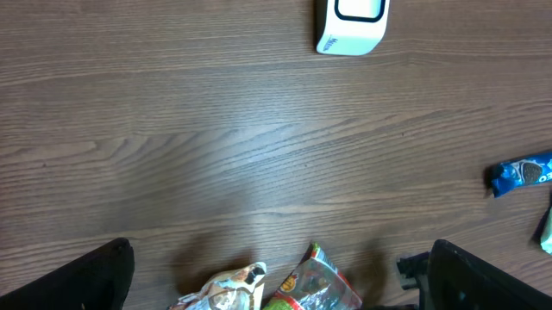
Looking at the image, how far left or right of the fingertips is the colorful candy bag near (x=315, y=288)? Right 5.5 cm.
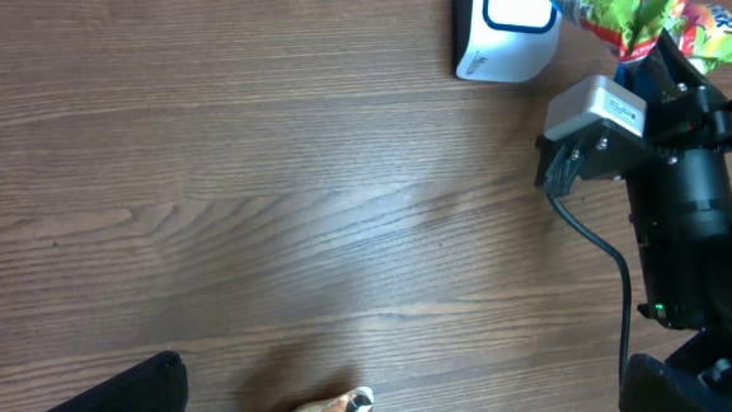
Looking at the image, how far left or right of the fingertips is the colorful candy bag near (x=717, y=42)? Right 22.3 cm.
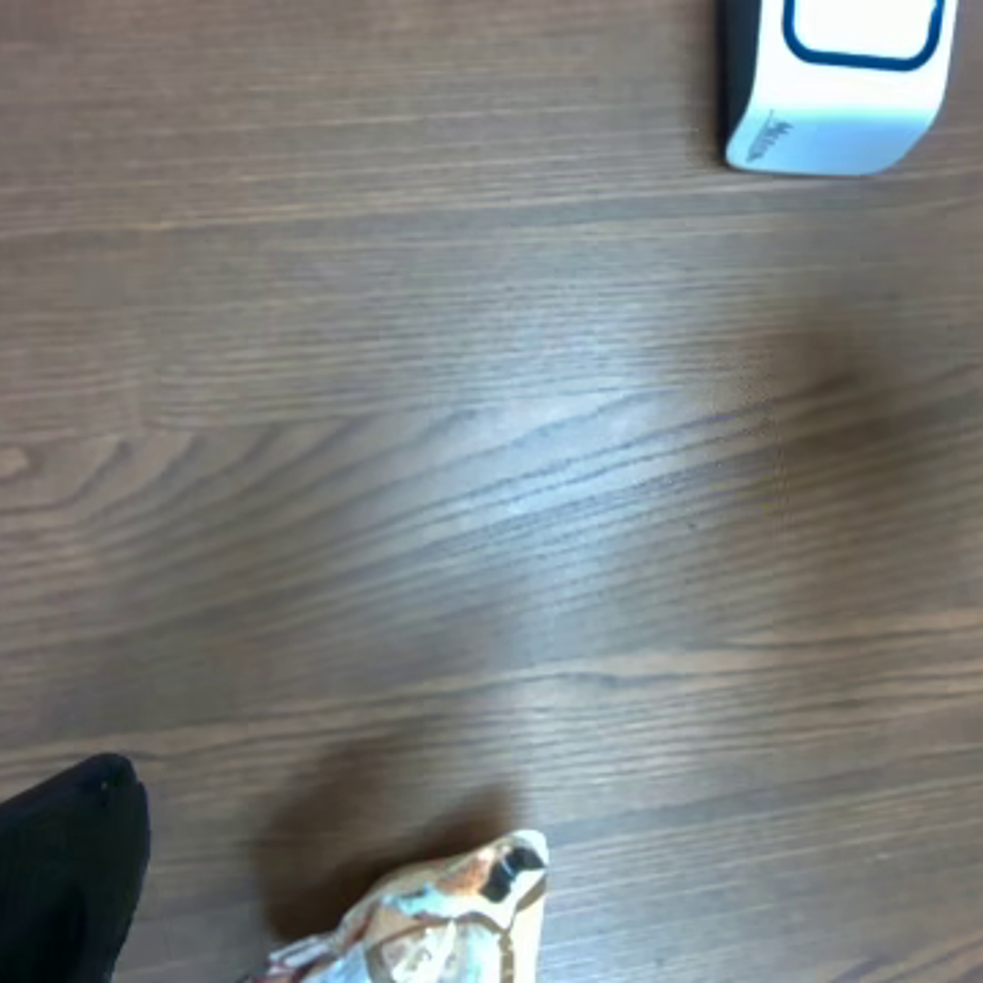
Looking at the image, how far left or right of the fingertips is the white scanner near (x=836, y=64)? Right 10.0 cm.
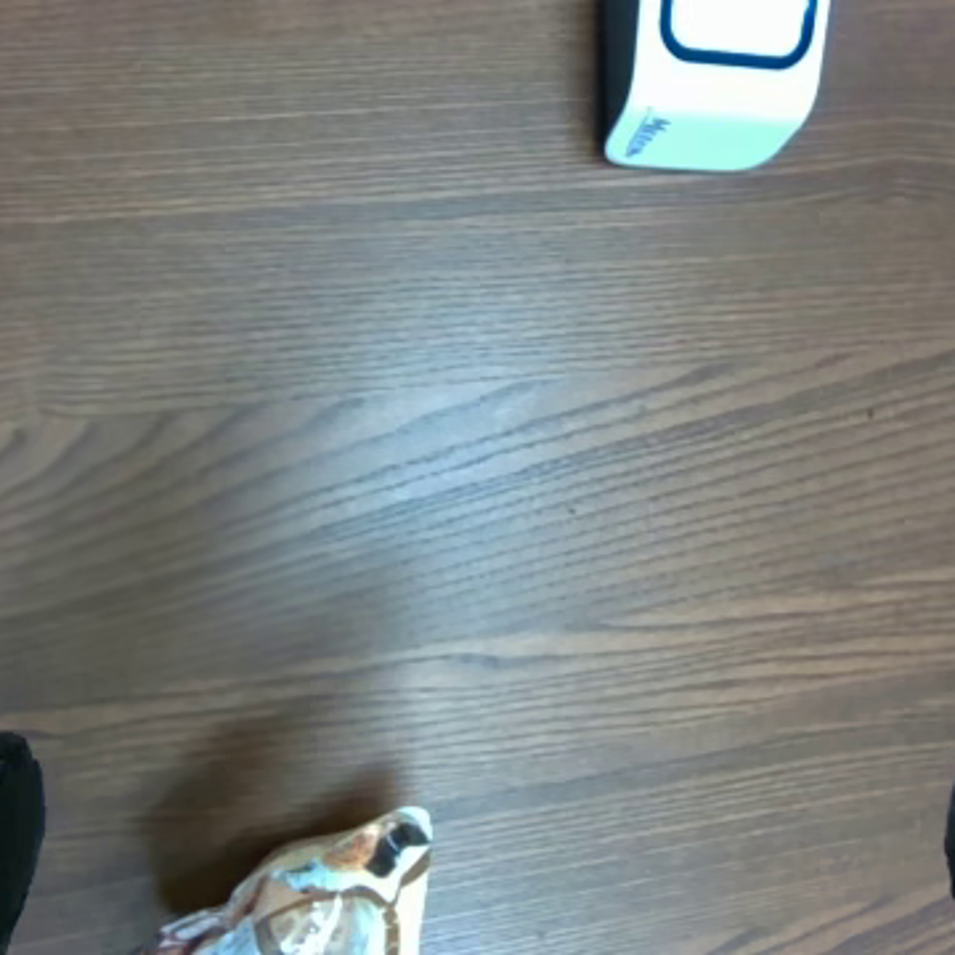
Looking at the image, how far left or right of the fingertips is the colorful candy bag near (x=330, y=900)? Left 6.1 cm.
